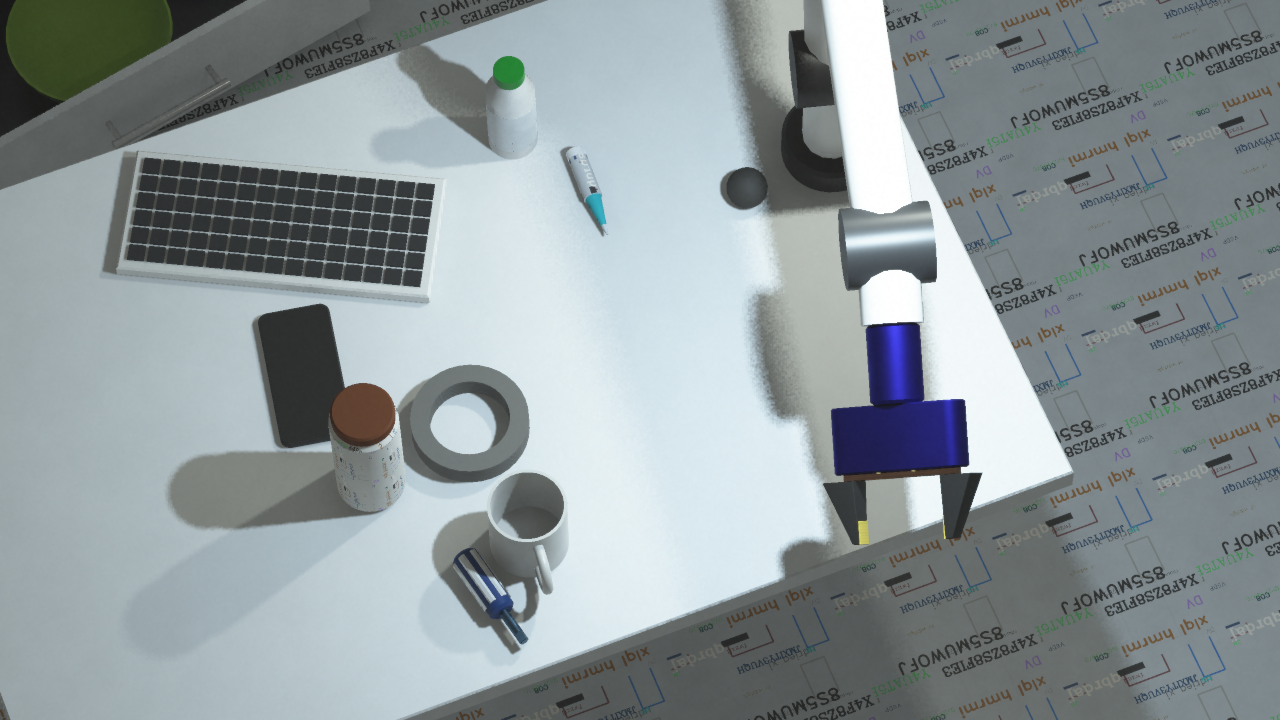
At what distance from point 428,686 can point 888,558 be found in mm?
1155

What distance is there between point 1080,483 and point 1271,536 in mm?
222

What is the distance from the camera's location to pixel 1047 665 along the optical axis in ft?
18.610

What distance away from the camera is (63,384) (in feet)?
15.832

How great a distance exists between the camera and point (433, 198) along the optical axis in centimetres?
489.7

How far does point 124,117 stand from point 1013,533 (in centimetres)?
113.5

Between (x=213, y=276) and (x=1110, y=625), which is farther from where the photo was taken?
(x=1110, y=625)

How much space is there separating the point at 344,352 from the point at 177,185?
23.9 cm

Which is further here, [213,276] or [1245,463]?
[1245,463]

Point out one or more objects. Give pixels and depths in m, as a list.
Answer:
- ball (747, 187): 4.872 m
- phone (301, 371): 4.820 m

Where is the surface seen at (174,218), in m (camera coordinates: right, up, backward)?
(-0.446, 0.135, -4.886)

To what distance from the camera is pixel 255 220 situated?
4.884m

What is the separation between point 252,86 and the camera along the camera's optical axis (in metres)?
6.017

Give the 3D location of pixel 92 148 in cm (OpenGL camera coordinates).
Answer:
(-63.5, 24.5, -592.2)

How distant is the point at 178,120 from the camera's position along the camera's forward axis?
5.997m

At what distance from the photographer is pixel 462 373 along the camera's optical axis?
480.0cm

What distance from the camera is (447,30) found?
604.9 cm

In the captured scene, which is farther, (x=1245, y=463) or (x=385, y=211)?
(x=1245, y=463)
